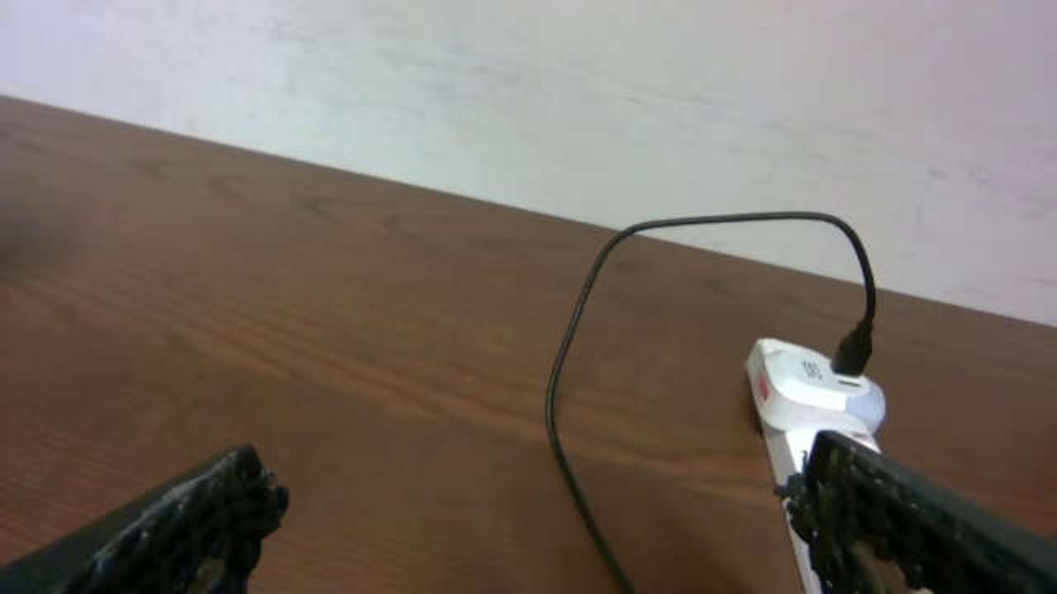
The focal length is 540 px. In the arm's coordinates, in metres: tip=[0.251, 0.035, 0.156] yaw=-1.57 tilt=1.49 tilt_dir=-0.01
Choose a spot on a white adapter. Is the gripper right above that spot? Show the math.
White adapter: pixel (813, 401)
Going straight down, the gripper lands: below the picture
Offset right in the picture ≈ 0.189 m
Offset up in the picture ≈ 0.181 m
Picture right, in the arm's axes = (cos(yaw), sin(yaw)) = (cos(-1.57), sin(-1.57)) = (0.001, -1.000)
Picture up, in the arm's axes = (-sin(yaw), cos(yaw)) = (1.000, 0.001)
Move = offset right · picture right + offset up · picture up = 0.189 · (0.001, -1.000) + 0.181 · (1.000, 0.001) = (0.181, -0.189) m
Target = tip + move = (0.251, 0.035) + (0.181, -0.189) = (0.432, -0.154) m
Distance to move = √(0.181² + (-0.189)²) = 0.262 m
Lined up (within 0.02 m)? 0.262 ≥ 0.02, so no
